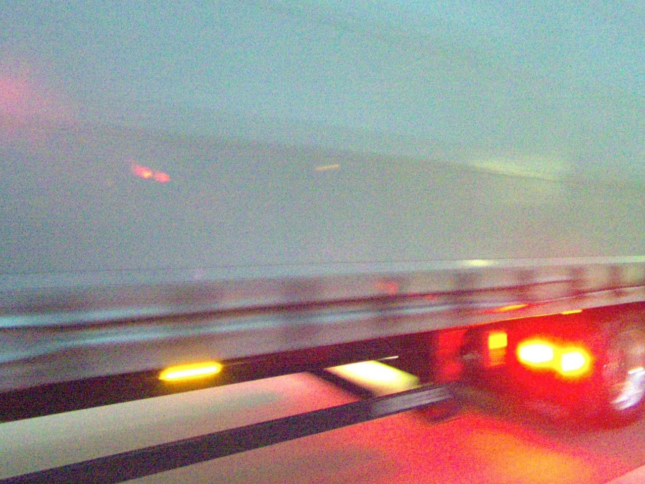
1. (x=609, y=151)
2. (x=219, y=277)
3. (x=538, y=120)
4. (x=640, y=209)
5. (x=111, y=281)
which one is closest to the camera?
(x=111, y=281)

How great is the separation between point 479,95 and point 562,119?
0.80 m

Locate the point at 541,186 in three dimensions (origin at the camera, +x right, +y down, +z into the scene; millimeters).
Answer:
(1426, -353, 3271)

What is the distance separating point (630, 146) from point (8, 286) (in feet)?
13.9

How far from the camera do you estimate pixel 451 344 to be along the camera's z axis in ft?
9.81

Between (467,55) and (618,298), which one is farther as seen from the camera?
(618,298)

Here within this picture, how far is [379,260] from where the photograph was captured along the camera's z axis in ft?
8.23

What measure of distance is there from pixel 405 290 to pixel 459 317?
0.49 meters

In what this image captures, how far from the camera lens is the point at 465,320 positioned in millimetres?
2810

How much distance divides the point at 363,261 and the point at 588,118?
7.17 ft

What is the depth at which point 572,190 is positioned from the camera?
3.45 meters

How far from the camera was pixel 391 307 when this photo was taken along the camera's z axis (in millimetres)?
2560

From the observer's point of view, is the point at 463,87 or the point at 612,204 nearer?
the point at 463,87

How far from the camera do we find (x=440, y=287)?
9.19 ft

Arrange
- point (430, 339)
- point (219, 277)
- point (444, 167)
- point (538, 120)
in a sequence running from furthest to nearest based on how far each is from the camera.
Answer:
point (538, 120), point (430, 339), point (444, 167), point (219, 277)

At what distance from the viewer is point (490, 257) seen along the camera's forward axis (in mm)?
2987

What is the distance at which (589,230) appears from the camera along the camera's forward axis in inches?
138

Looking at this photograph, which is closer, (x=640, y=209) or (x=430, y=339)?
(x=430, y=339)

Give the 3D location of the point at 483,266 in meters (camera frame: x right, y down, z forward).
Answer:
(0.95, 0.14, 2.96)

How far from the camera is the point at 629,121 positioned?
3.86m

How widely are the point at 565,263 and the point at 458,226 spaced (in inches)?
44.1

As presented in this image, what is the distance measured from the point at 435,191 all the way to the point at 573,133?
4.43 ft

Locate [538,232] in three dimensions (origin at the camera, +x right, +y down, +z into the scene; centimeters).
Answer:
(139, -6, 323)
